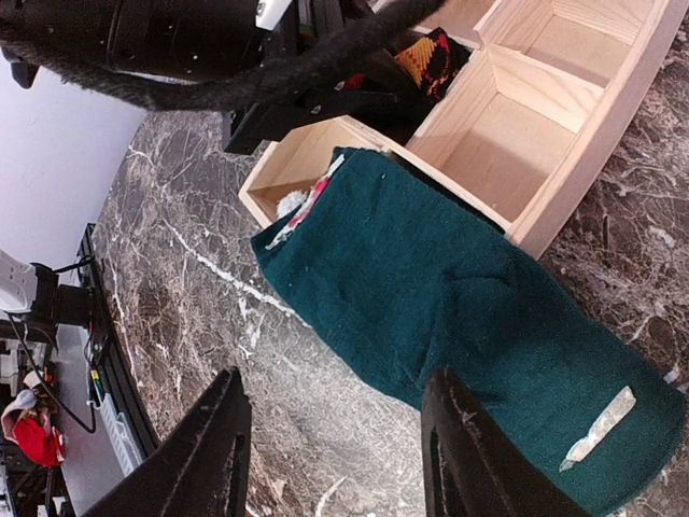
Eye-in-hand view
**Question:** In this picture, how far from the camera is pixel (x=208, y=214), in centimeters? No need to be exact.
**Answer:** The camera is 35 centimeters from pixel (x=208, y=214).

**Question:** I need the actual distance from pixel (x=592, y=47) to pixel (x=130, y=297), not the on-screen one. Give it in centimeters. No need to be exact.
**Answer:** ~53 centimeters

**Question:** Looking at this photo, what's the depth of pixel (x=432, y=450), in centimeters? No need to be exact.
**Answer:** 7 centimeters.

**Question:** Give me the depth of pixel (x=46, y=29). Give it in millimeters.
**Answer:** Roughly 84 millimeters.

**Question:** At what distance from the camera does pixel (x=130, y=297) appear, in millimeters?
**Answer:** Maybe 432 millimeters.

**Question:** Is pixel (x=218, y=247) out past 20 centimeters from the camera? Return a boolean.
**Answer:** True

